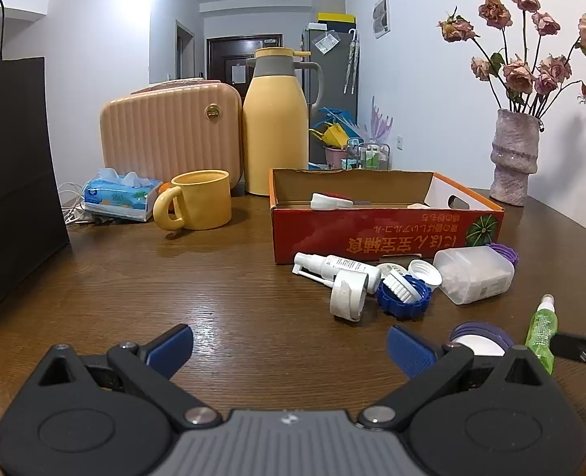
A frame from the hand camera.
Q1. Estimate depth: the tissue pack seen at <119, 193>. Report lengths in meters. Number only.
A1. 0.470

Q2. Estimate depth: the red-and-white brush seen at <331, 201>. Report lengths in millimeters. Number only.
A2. 292

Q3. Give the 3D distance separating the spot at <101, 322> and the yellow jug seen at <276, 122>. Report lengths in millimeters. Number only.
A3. 466

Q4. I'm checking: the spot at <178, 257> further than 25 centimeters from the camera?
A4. Yep

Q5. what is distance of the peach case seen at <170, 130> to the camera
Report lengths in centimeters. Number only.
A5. 54.6

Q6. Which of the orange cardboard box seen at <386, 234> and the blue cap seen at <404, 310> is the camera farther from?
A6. orange cardboard box

